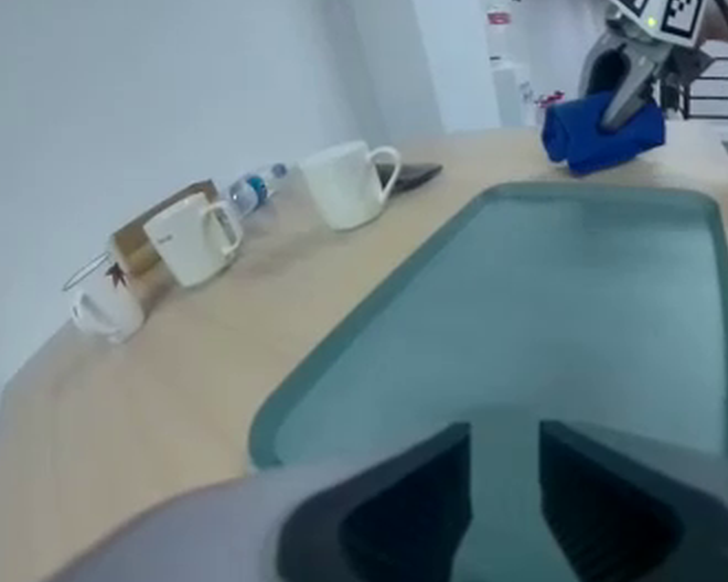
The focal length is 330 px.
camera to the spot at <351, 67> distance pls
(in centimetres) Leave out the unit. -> 100.9
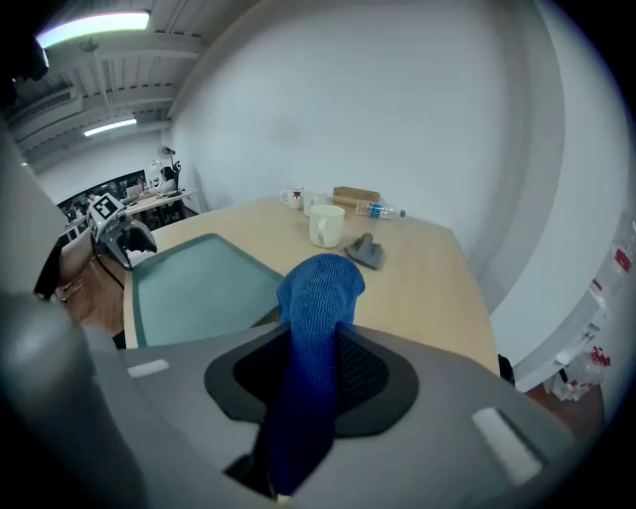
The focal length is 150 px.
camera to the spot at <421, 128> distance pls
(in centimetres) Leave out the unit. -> 49.1
